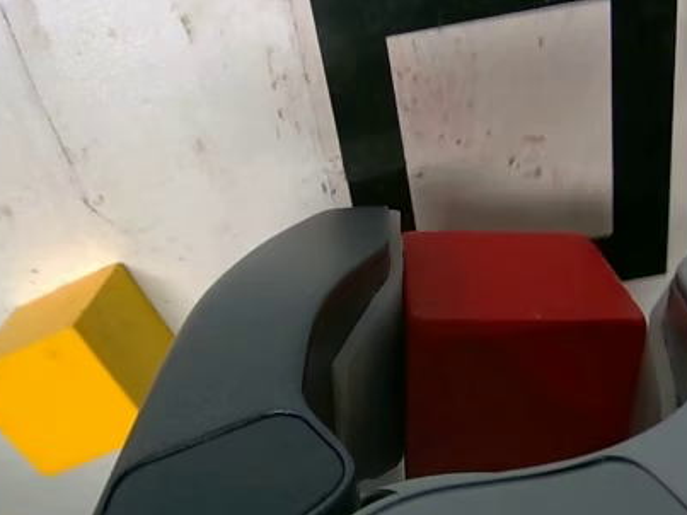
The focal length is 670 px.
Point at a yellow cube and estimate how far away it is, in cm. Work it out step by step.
Location: (63, 376)
Endpoints: (7, 438), (148, 302)
Size in the image = sqrt((148 - 7)^2 + (438 - 302)^2) = 196 px
Physical size ≈ 5.6 cm
Depth = focal length * physical size / size in the image = 670 * 5.6 / 196 = 19.1 cm
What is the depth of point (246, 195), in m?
0.200
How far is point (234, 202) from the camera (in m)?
0.202
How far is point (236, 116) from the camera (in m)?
0.189
